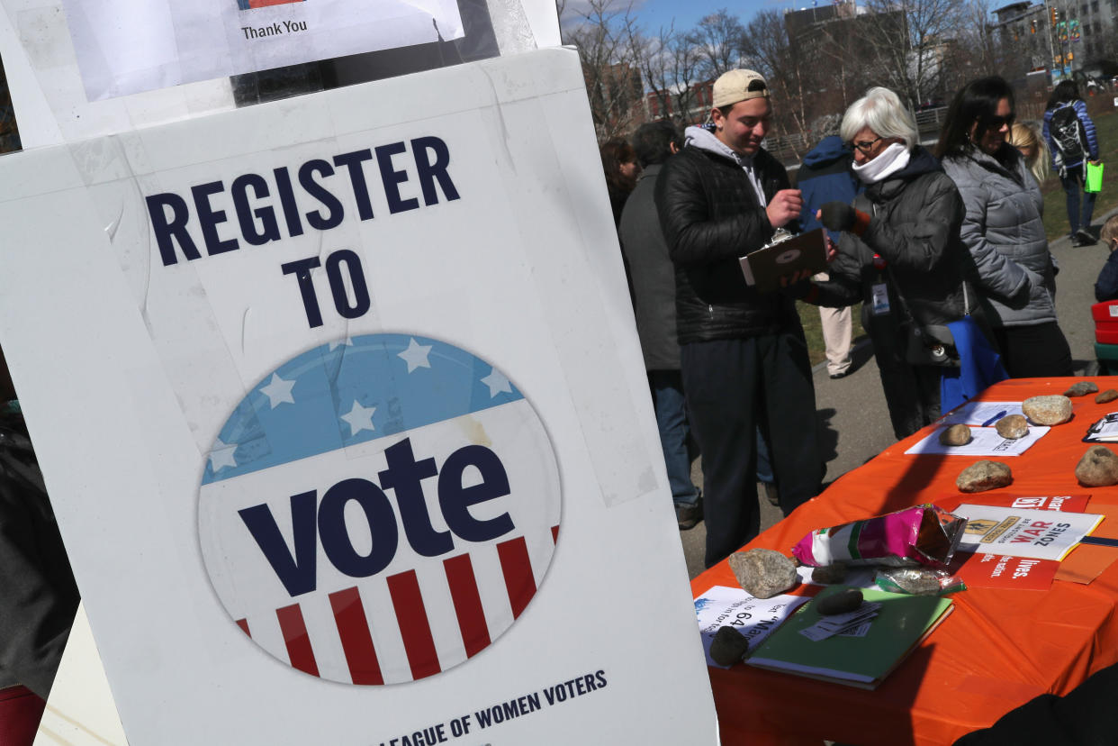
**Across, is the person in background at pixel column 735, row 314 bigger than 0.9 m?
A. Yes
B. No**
B. No

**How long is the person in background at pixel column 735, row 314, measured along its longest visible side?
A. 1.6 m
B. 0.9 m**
A. 1.6 m

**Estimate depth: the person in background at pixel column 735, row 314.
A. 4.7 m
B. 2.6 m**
A. 4.7 m

